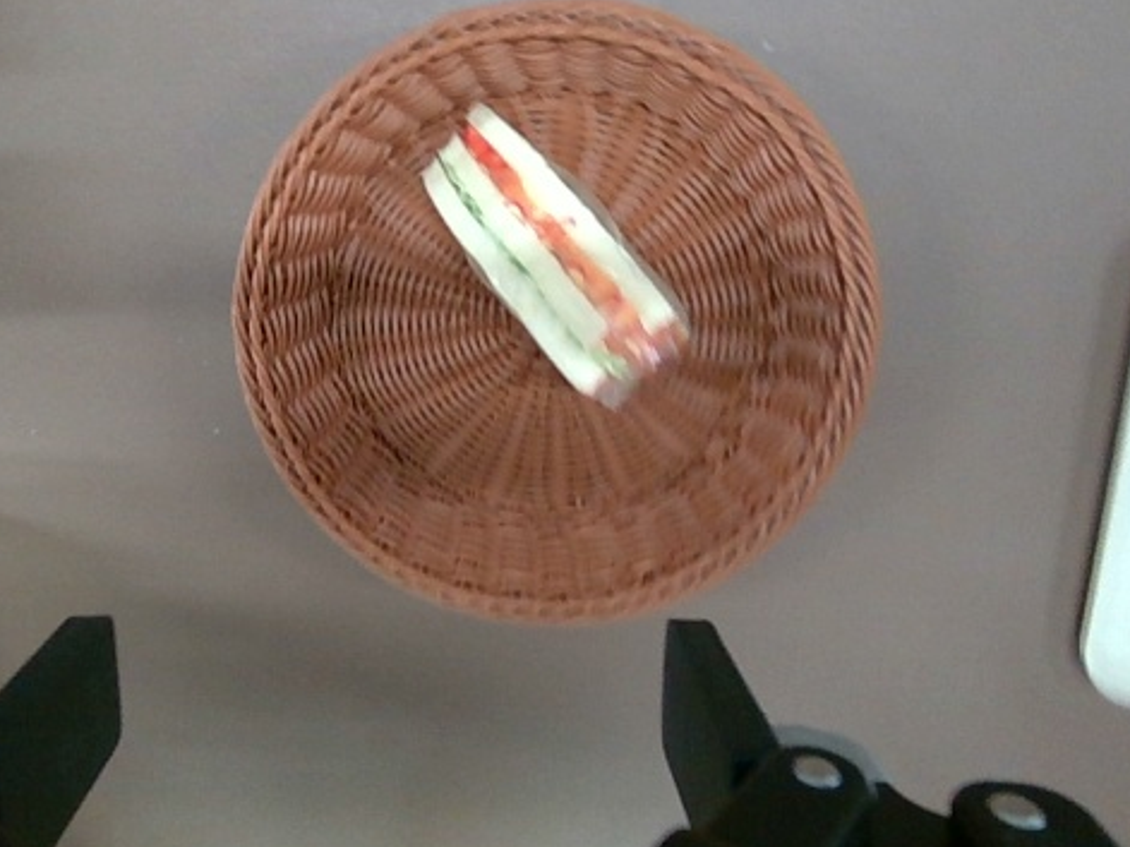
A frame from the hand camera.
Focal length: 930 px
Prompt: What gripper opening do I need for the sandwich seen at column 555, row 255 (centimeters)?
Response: Around 5.3 centimeters.

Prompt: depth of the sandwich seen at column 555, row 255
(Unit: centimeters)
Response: Around 37.3 centimeters.

